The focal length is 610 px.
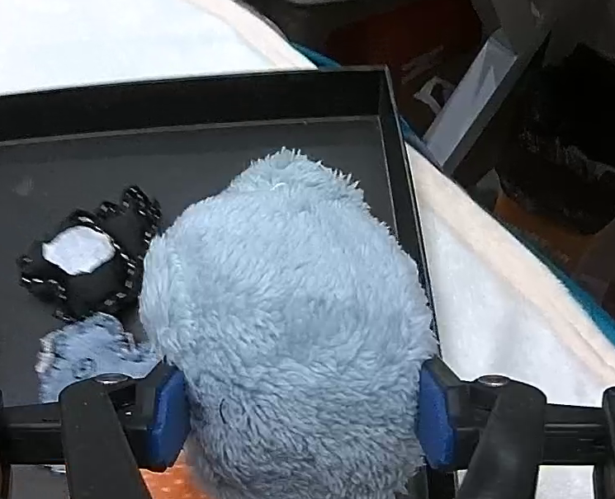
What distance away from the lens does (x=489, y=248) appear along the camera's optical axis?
10.40 inches

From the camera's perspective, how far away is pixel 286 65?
33.5 centimetres

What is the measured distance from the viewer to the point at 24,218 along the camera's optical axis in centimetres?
28.3

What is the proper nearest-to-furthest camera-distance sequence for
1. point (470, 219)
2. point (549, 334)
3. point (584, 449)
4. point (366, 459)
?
point (584, 449)
point (366, 459)
point (549, 334)
point (470, 219)

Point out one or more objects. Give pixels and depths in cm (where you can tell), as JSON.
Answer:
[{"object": "blue plush toy", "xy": [289, 320], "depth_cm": 11.2}, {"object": "black tray", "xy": [91, 147], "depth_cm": 30.4}, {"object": "small blue-grey plush", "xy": [87, 357], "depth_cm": 22.7}, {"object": "orange toy", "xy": [182, 493]}]

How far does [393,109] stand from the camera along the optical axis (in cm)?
27.5

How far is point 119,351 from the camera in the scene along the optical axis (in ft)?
0.756

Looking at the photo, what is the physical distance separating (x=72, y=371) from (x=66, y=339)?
1.5cm

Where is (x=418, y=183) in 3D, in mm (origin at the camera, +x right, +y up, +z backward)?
(52, 31, -284)

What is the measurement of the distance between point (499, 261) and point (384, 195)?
0.062 metres

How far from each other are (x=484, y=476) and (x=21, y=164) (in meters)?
0.298

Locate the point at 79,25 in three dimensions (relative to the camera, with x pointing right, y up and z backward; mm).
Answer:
(-152, 147, -370)

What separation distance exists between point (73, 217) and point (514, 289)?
199mm

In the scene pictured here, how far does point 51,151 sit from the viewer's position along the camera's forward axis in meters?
0.304

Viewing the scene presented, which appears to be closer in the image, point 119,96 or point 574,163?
point 119,96

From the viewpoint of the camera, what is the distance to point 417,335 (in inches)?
4.64

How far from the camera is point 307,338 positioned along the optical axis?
0.367 feet

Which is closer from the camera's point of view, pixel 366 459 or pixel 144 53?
pixel 366 459
